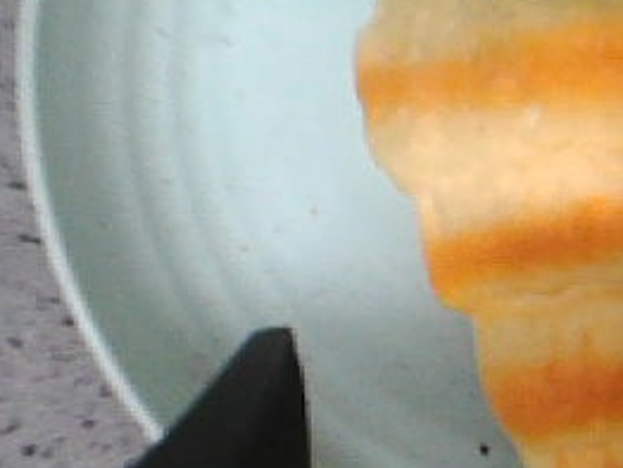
3D dist pixel x=253, y=41 to pixel x=193, y=205: 35 mm
pixel x=86, y=257 distance from viewpoint: 211 mm
pixel x=167, y=402 distance from lens: 206 mm
distance from camera to pixel x=524, y=345: 189 mm
d(pixel x=531, y=3, pixel x=86, y=257): 89 mm
3D dist pixel x=127, y=414 to pixel x=167, y=402: 24 mm
nearer the camera, pixel x=127, y=414 or pixel x=531, y=3: Pixel x=531, y=3
camera depth of pixel x=193, y=205: 225 mm
